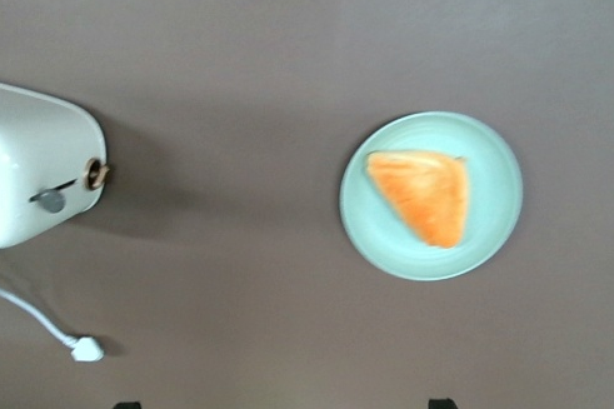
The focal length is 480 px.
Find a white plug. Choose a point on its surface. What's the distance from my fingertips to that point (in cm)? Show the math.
Where the fingertips would meet: at (290, 395), depth: about 15.5 cm
White plug: at (88, 350), depth: about 66.8 cm
Ahead = object depth - fingertip depth = 66.8 - 15.5 = 51.3 cm
Right of the fingertips: about -31.4 cm
Down from the fingertips: about 11.5 cm
Total distance = sqrt(ahead^2 + right^2 + down^2) = sqrt(51.3^2 + (-31.4)^2 + 11.5^2) = 61.2 cm
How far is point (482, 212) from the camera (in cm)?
55.6
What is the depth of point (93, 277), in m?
0.65
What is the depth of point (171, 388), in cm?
69.9
